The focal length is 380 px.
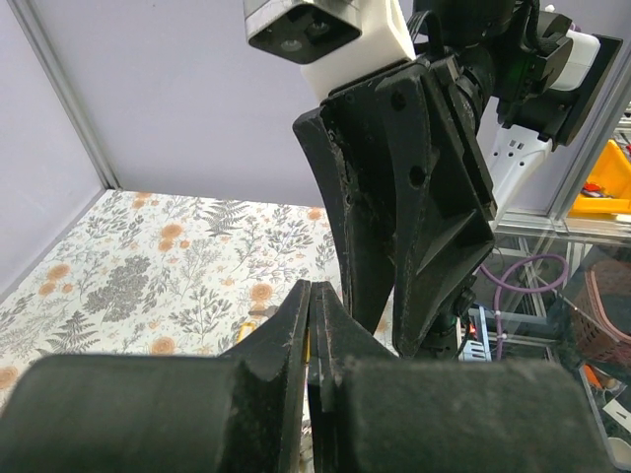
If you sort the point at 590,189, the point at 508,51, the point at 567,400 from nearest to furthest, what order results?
the point at 567,400 < the point at 508,51 < the point at 590,189

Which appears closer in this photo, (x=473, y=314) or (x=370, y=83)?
(x=370, y=83)

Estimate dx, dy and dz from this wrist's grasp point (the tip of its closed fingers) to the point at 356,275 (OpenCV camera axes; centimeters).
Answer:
(2.3, -0.2, 4.0)

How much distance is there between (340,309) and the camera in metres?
0.108

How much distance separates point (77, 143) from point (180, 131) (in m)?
0.246

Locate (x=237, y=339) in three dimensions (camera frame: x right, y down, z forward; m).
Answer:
(-0.129, 0.156, 0.610)

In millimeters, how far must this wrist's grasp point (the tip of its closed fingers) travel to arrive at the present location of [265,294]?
535

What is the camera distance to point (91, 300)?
0.677 metres

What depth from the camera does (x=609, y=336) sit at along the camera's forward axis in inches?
23.28

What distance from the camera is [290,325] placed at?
9.6 centimetres

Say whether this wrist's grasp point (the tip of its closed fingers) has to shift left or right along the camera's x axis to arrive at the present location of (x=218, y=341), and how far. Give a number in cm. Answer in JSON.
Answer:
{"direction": "left", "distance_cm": 15.4}

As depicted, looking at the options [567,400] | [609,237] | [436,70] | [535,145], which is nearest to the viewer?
[567,400]

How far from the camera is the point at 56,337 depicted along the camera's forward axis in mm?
623

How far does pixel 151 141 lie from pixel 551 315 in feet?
2.854

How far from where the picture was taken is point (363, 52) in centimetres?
17.2

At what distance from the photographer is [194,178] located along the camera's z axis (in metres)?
0.914

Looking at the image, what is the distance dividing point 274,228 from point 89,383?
767 mm

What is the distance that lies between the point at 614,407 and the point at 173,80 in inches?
35.82

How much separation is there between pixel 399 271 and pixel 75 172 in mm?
918

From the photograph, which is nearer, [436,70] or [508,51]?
[436,70]

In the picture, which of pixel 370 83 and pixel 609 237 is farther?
pixel 609 237

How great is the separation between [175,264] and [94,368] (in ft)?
2.444

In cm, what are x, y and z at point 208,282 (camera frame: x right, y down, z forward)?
(-19.9, 7.4, 69.6)

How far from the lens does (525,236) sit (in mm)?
767

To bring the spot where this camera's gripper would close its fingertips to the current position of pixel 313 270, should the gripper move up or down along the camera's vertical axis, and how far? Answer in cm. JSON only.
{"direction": "down", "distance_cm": 3.4}

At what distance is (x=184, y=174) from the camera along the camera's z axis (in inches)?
35.83

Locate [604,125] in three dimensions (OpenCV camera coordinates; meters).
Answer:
(0.492, -0.199, 0.649)
